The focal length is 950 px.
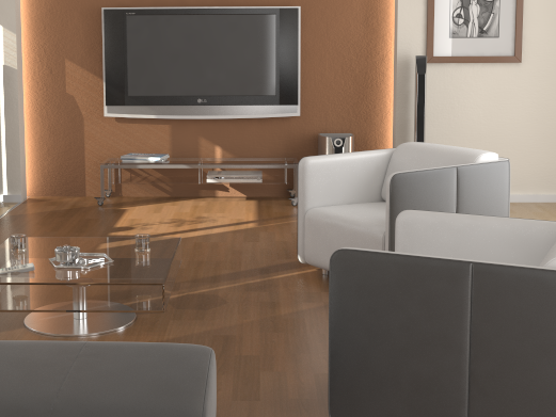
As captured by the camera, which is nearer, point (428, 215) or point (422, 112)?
point (428, 215)

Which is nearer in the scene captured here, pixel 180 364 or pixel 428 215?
pixel 180 364

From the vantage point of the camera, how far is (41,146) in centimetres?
773

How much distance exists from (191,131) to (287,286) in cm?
292

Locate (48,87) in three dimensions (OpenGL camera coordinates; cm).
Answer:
(-188, 99, -765)

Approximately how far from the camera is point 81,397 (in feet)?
8.76

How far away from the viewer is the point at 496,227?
3.59m

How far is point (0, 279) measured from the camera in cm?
405

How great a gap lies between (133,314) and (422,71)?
11.7 ft

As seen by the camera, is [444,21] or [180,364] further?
[444,21]

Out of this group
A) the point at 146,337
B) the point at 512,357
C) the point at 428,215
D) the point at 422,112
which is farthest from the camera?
the point at 422,112

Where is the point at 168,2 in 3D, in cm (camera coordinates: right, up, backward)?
(-89, 167, -754)

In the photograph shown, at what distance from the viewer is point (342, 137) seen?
746 cm

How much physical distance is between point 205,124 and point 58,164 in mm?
1273

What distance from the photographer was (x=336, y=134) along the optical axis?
7615mm

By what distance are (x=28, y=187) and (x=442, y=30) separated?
3.60 m

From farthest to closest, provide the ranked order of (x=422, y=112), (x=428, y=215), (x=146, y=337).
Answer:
(x=422, y=112)
(x=146, y=337)
(x=428, y=215)

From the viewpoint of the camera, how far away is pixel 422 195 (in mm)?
4824

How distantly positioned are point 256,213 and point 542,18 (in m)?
2.69

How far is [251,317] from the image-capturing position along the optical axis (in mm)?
4571

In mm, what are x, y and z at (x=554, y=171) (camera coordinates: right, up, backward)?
(2181, 301, -7606)

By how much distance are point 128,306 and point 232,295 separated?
0.92 meters

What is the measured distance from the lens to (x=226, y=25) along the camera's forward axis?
7.49 metres
